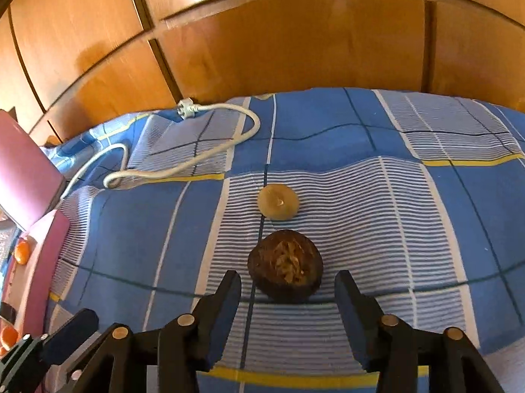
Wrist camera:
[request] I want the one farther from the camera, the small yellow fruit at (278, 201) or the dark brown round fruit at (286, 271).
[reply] the small yellow fruit
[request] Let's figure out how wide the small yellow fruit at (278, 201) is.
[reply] 2.8 centimeters
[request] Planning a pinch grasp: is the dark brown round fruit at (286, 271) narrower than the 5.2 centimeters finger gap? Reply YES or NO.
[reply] YES
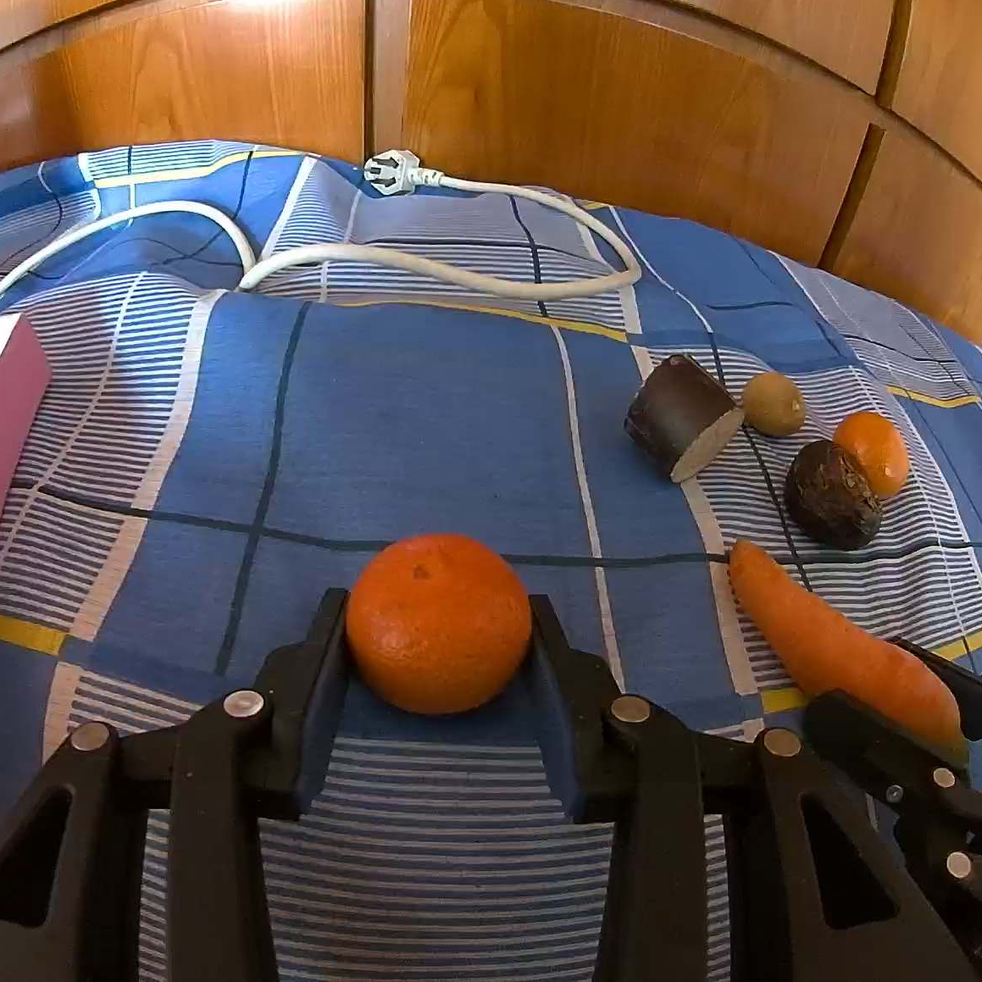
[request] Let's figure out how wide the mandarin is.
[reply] 3.7 centimeters
